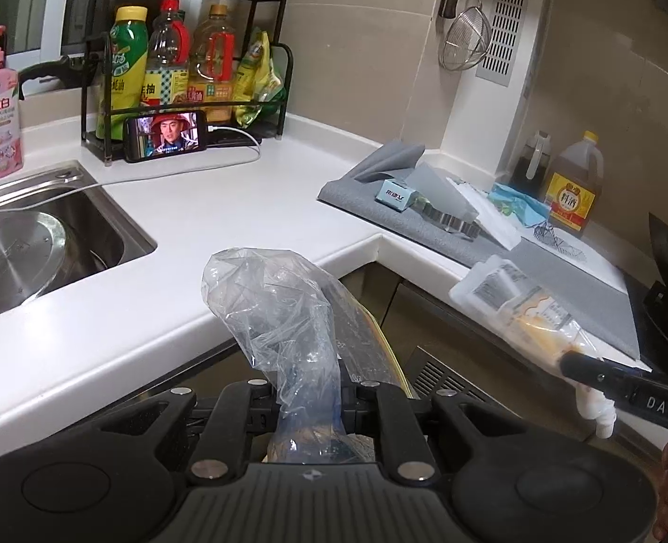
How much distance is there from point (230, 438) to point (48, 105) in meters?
0.761

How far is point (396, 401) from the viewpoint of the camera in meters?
0.091

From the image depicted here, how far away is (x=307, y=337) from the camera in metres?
0.124

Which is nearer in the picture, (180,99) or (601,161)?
(180,99)

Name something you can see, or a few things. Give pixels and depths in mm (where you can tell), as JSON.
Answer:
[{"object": "small blue box", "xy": [394, 194], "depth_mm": 449}, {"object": "oil jug", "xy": [574, 187], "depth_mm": 649}, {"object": "steel sink", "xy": [114, 232], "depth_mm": 333}, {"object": "crumpled clear plastic bag", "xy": [278, 305]}, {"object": "grey mat", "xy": [537, 260], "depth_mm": 492}, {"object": "bottle rack", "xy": [182, 59], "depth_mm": 493}]

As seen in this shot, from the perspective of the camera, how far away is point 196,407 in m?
0.088

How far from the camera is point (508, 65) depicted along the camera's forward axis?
0.619m

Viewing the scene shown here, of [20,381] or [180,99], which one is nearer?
[20,381]

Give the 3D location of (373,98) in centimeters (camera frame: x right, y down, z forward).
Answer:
(8.1, -33.6, 62.5)

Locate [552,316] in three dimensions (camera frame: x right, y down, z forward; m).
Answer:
(0.177, 0.035, 0.244)

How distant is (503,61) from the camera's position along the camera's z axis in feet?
2.042

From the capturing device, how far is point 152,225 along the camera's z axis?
0.350 metres

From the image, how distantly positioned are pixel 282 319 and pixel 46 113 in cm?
72.1

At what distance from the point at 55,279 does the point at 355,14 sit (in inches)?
26.99

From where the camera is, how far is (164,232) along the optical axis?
0.342 metres

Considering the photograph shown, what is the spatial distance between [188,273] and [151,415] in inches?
9.25

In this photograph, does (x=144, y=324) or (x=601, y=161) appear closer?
(x=144, y=324)

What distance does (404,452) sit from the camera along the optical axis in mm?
65
